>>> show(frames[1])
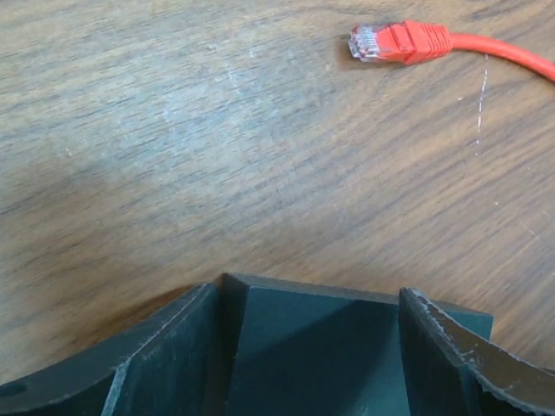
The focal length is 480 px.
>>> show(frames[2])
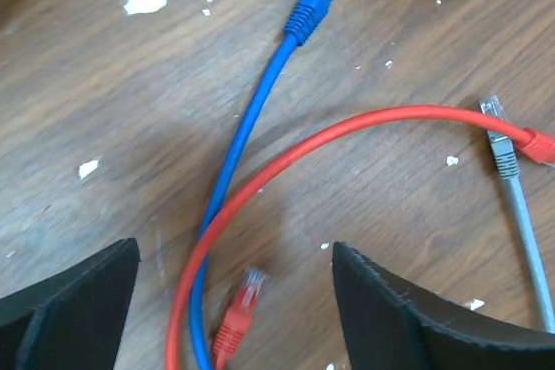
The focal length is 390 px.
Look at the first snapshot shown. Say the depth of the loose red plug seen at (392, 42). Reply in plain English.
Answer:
About 0.170 metres.
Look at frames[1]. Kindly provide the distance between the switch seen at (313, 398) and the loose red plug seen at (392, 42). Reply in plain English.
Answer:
roughly 0.124 metres
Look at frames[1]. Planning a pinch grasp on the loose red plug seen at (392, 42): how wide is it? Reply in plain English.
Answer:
About 0.014 metres across.
